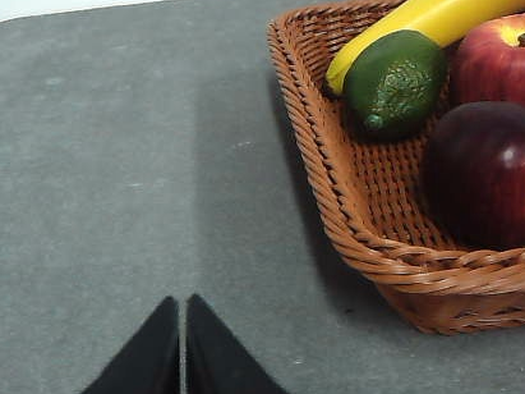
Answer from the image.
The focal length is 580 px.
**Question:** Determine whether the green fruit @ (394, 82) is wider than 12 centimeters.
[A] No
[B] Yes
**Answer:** A

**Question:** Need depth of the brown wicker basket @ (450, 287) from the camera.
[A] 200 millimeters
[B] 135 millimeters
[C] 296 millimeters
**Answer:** A

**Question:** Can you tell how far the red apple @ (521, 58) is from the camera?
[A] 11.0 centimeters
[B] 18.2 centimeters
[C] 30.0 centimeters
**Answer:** C

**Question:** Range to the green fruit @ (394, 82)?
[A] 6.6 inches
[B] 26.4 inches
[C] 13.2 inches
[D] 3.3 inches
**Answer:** C

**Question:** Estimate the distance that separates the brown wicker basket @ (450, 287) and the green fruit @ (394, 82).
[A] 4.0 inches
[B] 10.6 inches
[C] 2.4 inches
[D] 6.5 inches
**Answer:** D

